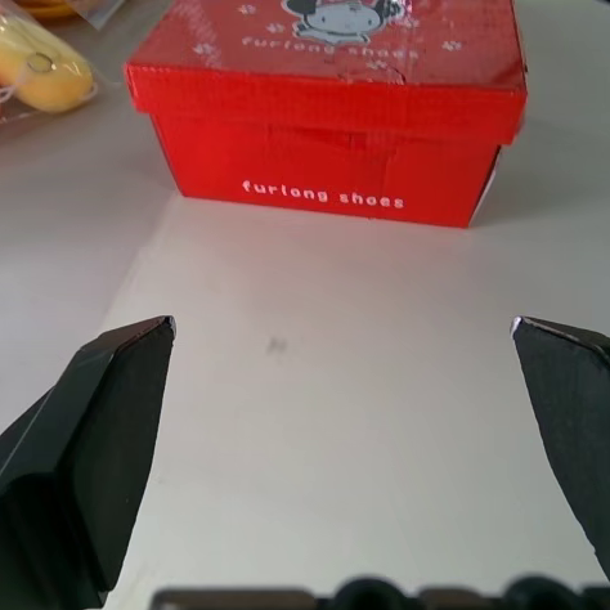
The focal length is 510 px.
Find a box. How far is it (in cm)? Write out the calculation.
Location: (362, 108)
Edges: (148, 113), (521, 113)
Size in pixels = 521 − 148 = 373 px
True size ≈ 18.2 cm
Distance from the camera = focal length × true size ÷ size in pixels = 510 × 18.2 ÷ 373 = 24.9 cm
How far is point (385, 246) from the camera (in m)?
0.299
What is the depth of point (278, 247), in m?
0.302
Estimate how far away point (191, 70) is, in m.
0.239
